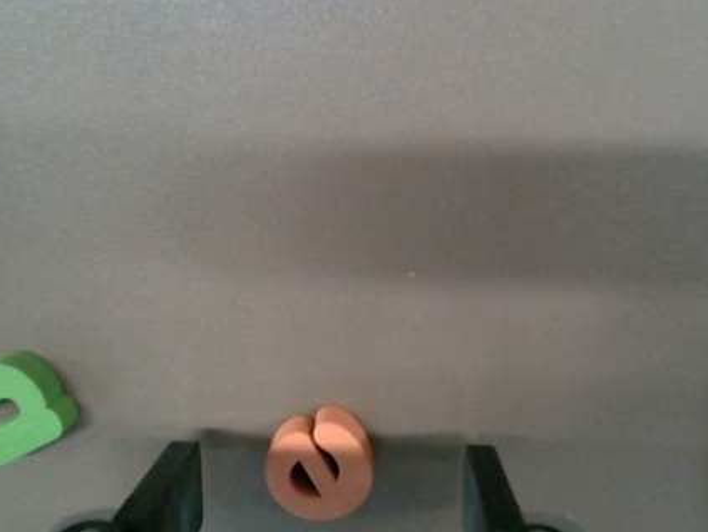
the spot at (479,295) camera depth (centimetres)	14.6
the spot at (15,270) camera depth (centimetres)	15.2
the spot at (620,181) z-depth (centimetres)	13.7
